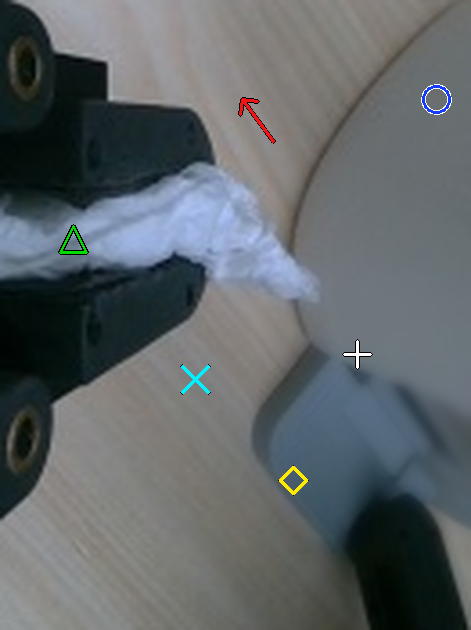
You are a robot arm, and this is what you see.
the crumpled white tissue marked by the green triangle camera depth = 89 millimeters
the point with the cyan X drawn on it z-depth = 239 millimeters
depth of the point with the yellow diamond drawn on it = 252 millimeters
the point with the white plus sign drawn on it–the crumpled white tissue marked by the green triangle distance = 155 millimeters
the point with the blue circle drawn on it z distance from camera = 227 millimeters
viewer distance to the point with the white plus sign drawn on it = 233 millimeters
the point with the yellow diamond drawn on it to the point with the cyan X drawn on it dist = 43 millimeters
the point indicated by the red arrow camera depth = 232 millimeters
